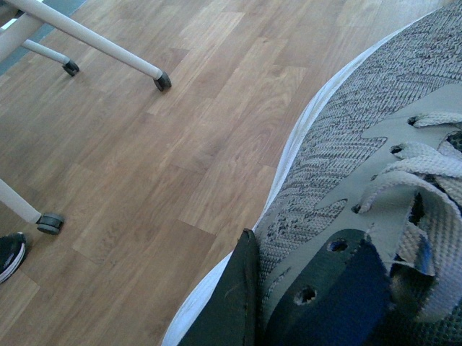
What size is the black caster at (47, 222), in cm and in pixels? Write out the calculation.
Actual size ≈ 6.2 cm
Opposite edges: (39, 219), (60, 227)
Size in pixels = √((60 − 39)² + (227 − 219)²) = 22 px
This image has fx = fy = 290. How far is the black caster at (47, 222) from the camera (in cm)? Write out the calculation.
Depth = focal length × actual size / size in pixels = 290 × 6.2 / 22 = 81.7 cm
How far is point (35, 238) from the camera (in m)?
0.787
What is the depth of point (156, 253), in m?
0.640
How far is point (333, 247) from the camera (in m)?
0.071
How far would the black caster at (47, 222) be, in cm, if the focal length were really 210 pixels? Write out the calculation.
Depth = focal length × actual size / size in pixels = 210 × 6.2 / 22 = 59.2 cm
